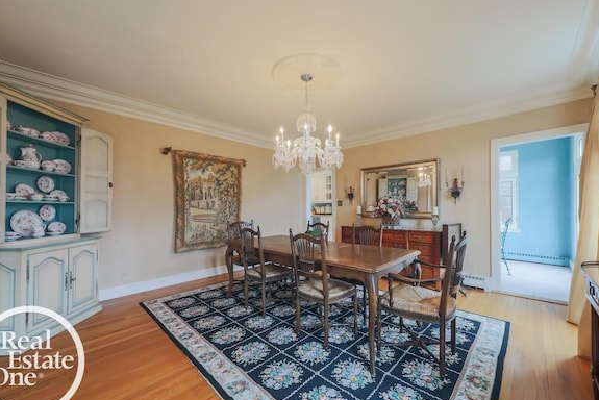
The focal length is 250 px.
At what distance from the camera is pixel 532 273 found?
4.38m

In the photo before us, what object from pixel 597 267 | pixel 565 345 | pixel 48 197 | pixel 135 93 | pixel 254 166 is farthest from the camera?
pixel 254 166

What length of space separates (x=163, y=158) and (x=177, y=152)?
0.75ft

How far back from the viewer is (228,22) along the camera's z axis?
1.96 m

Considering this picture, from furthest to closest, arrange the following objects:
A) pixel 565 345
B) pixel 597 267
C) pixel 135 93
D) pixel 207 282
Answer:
pixel 207 282 > pixel 135 93 > pixel 565 345 > pixel 597 267

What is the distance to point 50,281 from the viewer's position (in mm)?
2325

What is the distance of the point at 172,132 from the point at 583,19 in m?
4.60

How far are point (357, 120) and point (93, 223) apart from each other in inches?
155

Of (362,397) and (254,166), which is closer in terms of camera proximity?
(362,397)

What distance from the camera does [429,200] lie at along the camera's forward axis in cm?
407

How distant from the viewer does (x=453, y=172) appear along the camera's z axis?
3.86 meters

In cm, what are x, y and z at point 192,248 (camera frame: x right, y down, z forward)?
(-174, 79, 398)

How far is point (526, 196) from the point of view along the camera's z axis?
522 centimetres

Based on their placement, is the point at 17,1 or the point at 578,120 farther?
the point at 578,120

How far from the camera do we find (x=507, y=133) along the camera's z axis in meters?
3.42

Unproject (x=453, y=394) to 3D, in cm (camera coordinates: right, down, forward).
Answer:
(98, 124, 157)

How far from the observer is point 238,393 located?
5.24ft

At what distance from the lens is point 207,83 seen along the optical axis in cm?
292

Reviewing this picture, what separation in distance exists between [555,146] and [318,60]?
5.46 m

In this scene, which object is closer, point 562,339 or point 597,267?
point 597,267

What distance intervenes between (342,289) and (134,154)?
3.31 metres

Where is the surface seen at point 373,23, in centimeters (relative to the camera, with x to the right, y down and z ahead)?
(58, -138, 197)

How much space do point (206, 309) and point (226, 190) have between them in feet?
7.00
